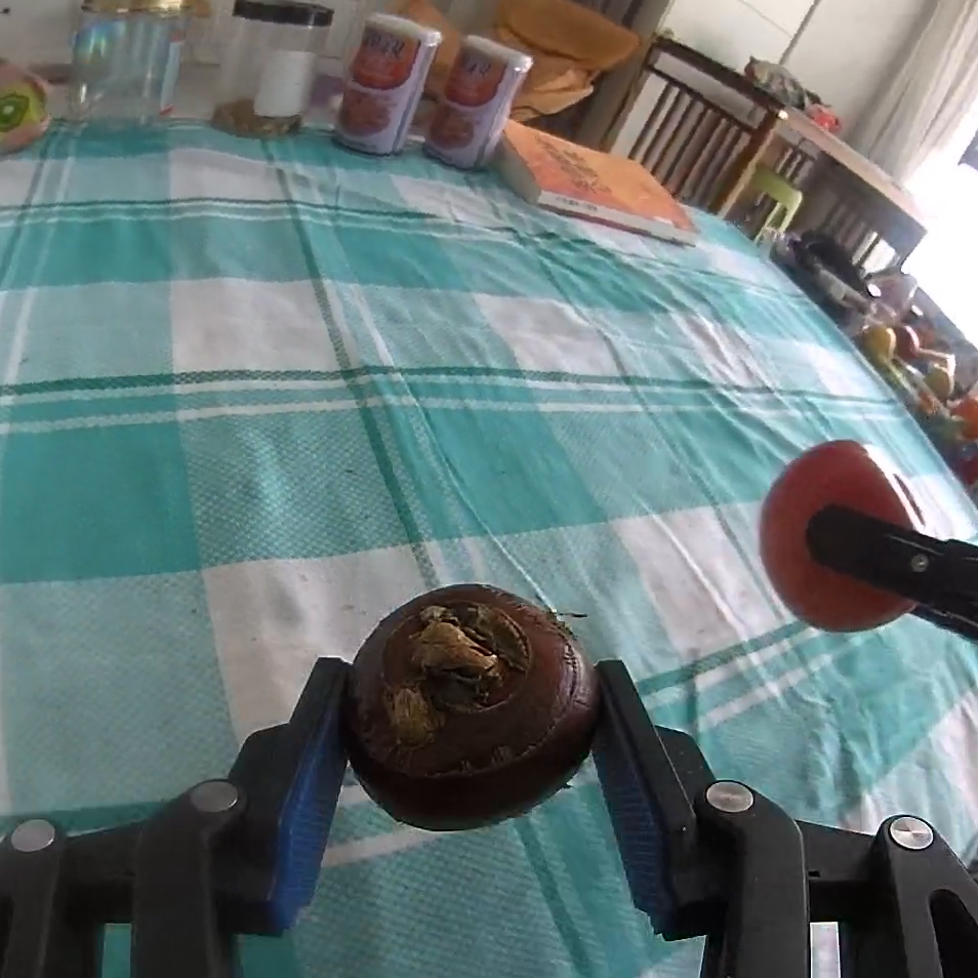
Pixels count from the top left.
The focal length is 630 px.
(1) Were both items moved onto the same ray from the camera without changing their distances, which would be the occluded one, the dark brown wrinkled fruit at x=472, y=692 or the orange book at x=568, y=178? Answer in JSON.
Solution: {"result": "the orange book"}
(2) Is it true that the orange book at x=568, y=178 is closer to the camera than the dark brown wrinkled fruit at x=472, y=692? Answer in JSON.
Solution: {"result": "no"}
